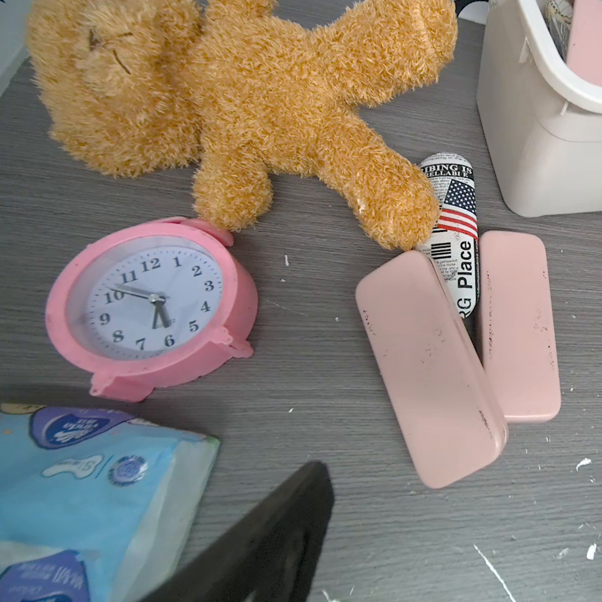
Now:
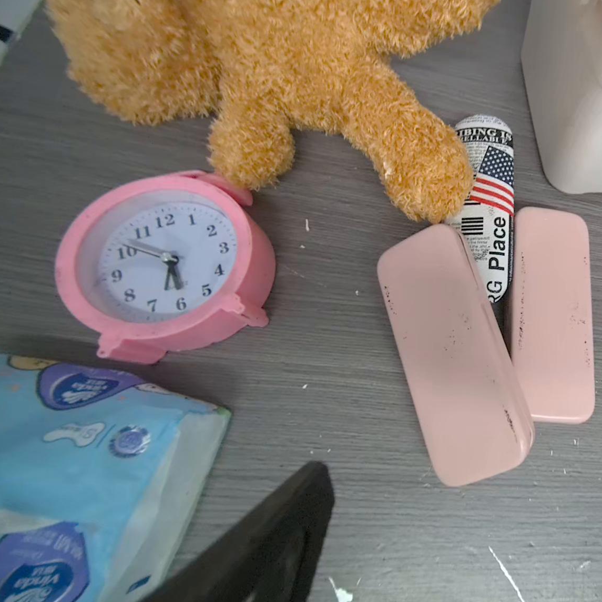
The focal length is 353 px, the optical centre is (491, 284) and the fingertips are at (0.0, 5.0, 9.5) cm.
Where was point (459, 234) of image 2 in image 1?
[430, 258]
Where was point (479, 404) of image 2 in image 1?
[456, 409]
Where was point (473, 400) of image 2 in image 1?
[450, 406]
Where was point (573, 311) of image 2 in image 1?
[536, 320]
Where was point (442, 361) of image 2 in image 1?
[421, 373]
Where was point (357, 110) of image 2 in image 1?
[331, 155]
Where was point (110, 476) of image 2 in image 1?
[110, 503]
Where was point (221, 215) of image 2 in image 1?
[206, 256]
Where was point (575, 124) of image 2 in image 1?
[525, 157]
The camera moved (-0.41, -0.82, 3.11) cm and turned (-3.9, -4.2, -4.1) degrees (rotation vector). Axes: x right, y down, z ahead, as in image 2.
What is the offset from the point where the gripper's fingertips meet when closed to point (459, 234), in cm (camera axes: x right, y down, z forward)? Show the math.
Same point in image 1: (430, 258)
Lens distortion: small
With the camera's turn undone = (430, 258) rotated by (3.9, 4.2, 4.1) degrees = (459, 231)
Shift in y = 231 - 234 = -3 px, too small to triangulate
Depth by eye ≈ 25.6 cm
Right of the camera ≈ -2.3 cm
Down from the camera ≈ -3.4 cm
Offset = (right, down, depth) - fingertips = (-2.3, -3.4, 25.6) - (0.0, 5.0, 9.5) = (-2.3, -8.4, 16.1) cm
Between the fingers? no
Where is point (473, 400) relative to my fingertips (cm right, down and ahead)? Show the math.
Same point in image 1: (450, 406)
Lens distortion: small, but non-square pixels can throw off triangulation
Depth by eye ≈ 22.2 cm
Right of the camera ≈ -1.2 cm
Down from the camera ≈ 6.9 cm
Offset = (right, down, depth) - fingertips = (-1.2, 6.9, 22.2) - (0.0, 5.0, 9.5) = (-1.2, 1.9, 12.7) cm
Between the fingers? no
